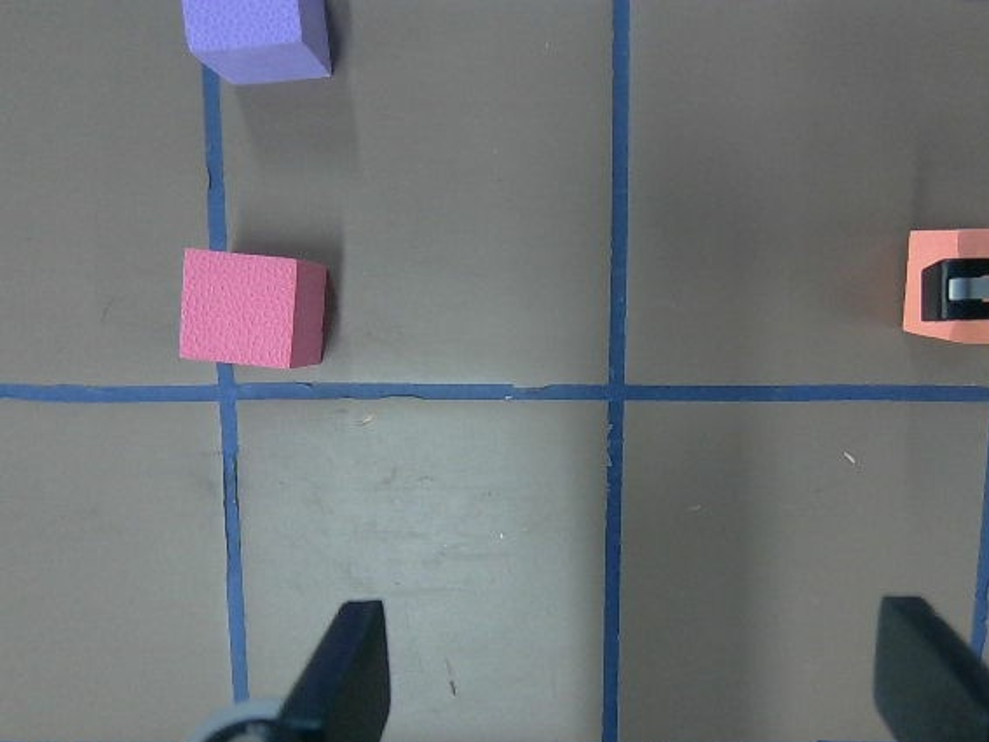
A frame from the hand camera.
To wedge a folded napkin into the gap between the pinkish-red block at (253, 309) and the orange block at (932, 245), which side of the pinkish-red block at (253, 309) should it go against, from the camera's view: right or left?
right
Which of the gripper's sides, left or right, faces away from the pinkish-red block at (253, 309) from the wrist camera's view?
right
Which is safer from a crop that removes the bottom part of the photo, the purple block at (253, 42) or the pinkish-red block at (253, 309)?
the purple block
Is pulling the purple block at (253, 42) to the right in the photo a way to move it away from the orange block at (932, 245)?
no
